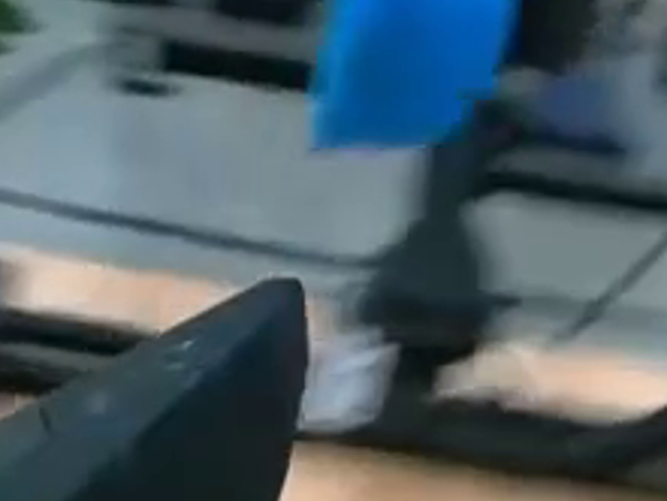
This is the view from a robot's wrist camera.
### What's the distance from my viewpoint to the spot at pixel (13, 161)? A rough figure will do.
3.1 meters

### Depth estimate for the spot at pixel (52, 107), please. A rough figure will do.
3.4 meters

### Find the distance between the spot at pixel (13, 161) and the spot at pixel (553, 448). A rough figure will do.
2.6 meters

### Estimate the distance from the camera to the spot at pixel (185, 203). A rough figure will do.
3.0 meters

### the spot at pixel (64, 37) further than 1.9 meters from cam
yes

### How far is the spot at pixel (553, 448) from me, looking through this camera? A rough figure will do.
0.7 meters

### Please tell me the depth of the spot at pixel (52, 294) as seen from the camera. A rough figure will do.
0.9 meters

